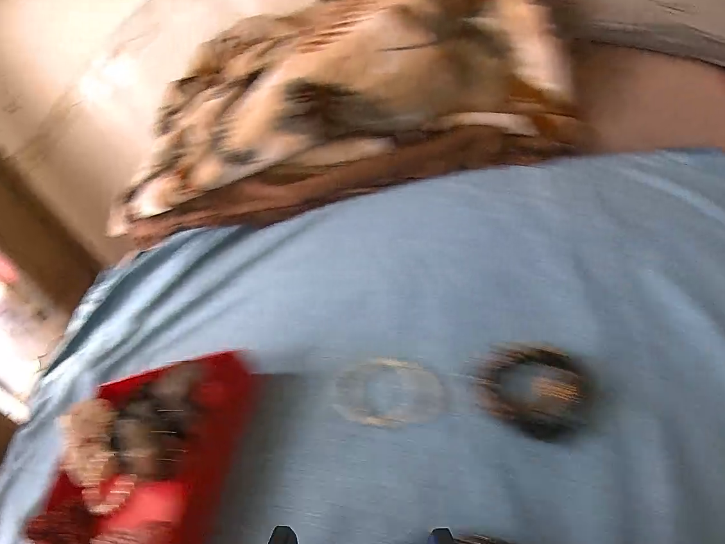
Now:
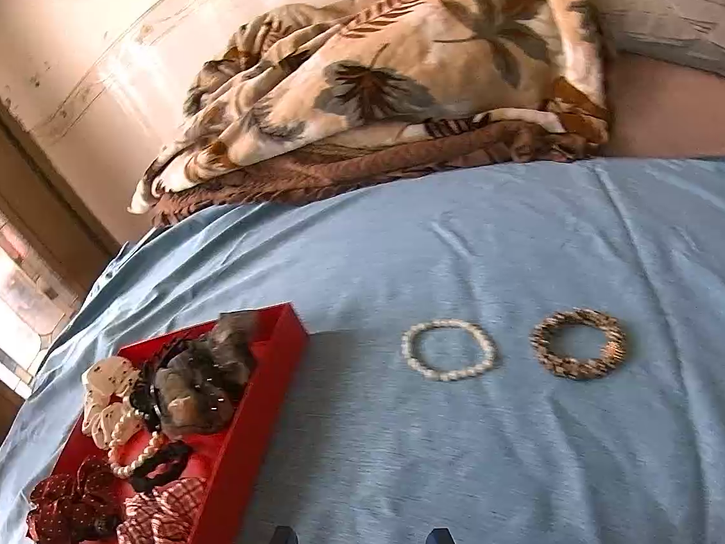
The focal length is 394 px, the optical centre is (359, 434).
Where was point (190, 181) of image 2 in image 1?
[162, 207]
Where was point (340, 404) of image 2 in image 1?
[288, 451]
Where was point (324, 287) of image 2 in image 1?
[277, 324]
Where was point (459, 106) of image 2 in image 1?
[417, 115]
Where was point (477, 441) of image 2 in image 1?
[411, 493]
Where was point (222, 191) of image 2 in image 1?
[194, 214]
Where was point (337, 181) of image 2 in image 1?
[300, 200]
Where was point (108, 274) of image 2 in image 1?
[89, 301]
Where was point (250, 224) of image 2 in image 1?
[219, 250]
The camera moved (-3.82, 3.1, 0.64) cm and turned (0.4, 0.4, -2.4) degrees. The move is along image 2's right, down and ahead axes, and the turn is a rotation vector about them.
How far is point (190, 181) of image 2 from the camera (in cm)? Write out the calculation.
Same point in image 1: (162, 207)
Lens distortion: too large to triangulate
Depth by eye ≈ 51.3 cm
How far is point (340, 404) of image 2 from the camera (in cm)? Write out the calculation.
Same point in image 1: (288, 451)
Lens distortion: small
Without the rotation = (288, 451) rotated by (-0.4, -0.4, 2.4) degrees = (284, 451)
Shift in x = 284 - 340 = -56 px
Pixels from centre = 284 - 359 = -75 px
Depth = (focal length * move right - pixels from centre * move ahead) / shift = (394 * (-3.82) - (-75) * 0.64) / (-56) = (-1505.08 - (-48)) / (-56) = -1457.08 / (-56) = 26.0 cm
